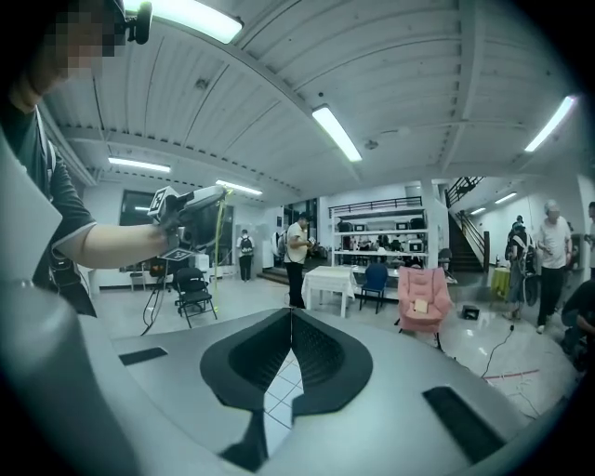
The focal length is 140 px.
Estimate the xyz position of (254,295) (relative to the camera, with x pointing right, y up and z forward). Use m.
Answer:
(-0.950, -1.288, 3.146)

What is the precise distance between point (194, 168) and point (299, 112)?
9.386 ft

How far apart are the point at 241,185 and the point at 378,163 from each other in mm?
3179

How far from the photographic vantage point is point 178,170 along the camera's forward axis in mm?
2692

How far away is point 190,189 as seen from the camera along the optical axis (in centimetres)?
368.7

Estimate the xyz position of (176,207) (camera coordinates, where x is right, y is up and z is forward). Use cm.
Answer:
(-24.5, 6.8, 23.9)

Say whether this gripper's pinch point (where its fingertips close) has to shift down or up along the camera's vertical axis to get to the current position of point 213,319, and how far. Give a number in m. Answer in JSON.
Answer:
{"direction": "down", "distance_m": 1.194}

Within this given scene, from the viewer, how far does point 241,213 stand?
4.881 m

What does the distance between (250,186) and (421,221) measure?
4225 millimetres

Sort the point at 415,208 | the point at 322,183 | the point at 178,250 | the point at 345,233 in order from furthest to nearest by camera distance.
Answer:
1. the point at 322,183
2. the point at 345,233
3. the point at 415,208
4. the point at 178,250

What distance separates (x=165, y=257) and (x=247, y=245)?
13.624ft

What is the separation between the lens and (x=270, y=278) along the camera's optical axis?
178.53 inches

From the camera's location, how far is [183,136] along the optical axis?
166.1cm

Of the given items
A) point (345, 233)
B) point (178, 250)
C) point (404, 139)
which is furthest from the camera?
point (345, 233)

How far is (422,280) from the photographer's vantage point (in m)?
1.487

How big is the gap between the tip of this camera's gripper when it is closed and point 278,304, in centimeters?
285.5

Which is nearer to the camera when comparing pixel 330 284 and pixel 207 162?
pixel 330 284

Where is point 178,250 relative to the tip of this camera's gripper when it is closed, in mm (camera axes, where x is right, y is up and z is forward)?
(-225, 33, 130)

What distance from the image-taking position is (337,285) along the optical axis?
70.11 inches

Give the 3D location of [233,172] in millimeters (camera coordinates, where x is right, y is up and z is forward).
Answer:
(-1315, 1478, 2750)

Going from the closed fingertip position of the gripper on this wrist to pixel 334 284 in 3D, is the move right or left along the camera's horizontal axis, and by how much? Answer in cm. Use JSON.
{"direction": "right", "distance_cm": 53.6}

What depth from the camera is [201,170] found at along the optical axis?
2.876 meters

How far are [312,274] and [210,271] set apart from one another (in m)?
3.607

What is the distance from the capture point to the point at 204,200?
24.2 cm

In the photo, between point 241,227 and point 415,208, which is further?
point 241,227

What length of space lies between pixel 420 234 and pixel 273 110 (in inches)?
132.77

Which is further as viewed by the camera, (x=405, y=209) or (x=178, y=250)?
(x=405, y=209)
